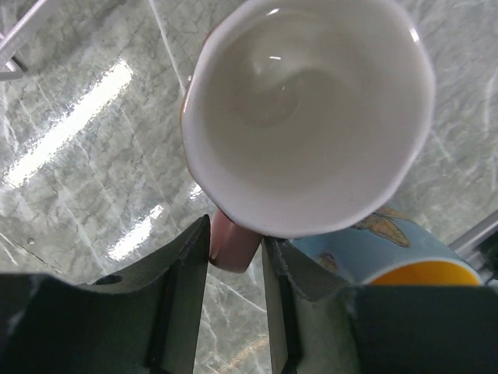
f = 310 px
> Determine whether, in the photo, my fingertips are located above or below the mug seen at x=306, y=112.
Below.
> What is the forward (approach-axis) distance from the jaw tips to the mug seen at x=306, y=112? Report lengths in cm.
3.6 centimeters.
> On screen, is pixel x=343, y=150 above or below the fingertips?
Above.
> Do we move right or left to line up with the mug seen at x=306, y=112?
Right.
